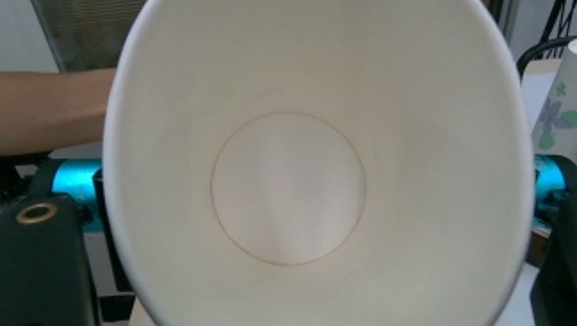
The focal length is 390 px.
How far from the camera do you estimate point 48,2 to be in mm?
1858

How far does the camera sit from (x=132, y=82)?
0.224 feet

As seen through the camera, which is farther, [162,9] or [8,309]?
[162,9]

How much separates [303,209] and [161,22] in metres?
0.07

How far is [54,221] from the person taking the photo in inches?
2.39

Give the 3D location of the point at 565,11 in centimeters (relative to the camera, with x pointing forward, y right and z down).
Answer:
(113.3, 78.7, -43.3)

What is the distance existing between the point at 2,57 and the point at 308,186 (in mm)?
2455

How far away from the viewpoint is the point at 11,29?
1891 millimetres

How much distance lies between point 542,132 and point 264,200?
0.723ft

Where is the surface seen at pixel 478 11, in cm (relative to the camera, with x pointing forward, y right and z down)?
(7.4, 3.5, -2.8)

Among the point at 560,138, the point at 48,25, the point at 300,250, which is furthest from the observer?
the point at 48,25

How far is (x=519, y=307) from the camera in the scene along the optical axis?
246 mm

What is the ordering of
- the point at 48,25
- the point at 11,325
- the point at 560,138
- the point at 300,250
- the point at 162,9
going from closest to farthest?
the point at 11,325, the point at 162,9, the point at 300,250, the point at 560,138, the point at 48,25

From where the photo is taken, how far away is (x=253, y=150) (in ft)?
0.38

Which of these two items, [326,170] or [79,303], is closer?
[79,303]

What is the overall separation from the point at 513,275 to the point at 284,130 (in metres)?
0.07

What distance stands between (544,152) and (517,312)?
10.1cm

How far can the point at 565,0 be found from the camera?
111.7 cm

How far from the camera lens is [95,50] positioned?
200.7cm

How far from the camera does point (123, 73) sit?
67mm

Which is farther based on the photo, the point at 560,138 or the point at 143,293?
the point at 560,138

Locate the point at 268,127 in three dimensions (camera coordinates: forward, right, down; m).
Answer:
(0.115, -0.006, -0.011)

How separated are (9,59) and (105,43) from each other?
1.720 ft
